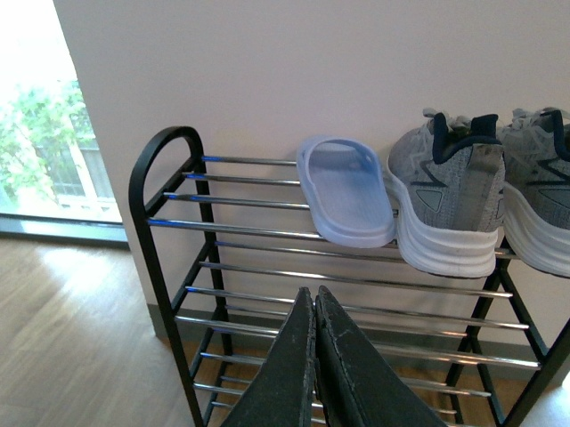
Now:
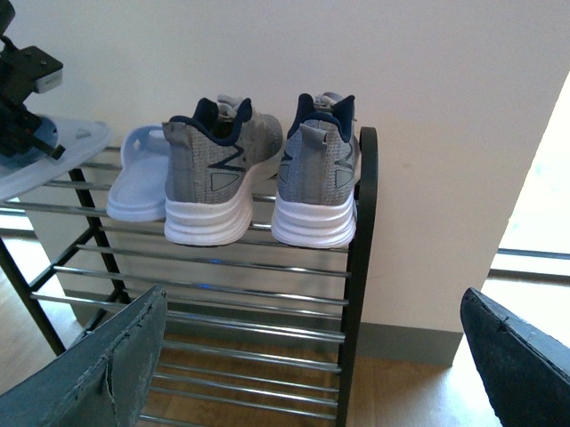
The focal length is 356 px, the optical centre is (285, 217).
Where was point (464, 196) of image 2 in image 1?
hidden
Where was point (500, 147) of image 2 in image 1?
hidden
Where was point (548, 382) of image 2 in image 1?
on the gripper
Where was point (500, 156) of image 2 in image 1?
hidden
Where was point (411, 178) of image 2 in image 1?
hidden
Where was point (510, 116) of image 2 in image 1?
hidden
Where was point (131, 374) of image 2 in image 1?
on the gripper
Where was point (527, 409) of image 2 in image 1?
on the gripper
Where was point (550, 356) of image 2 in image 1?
on the gripper
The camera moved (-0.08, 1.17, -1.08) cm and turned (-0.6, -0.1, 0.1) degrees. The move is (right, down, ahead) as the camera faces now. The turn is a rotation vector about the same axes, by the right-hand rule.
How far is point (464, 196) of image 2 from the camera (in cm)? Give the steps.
Same point in image 1: hidden, so can't triangulate
Estimated depth ~ 55.6 cm
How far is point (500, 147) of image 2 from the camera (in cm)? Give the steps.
Same point in image 1: hidden, so can't triangulate
Estimated depth ~ 51.0 cm
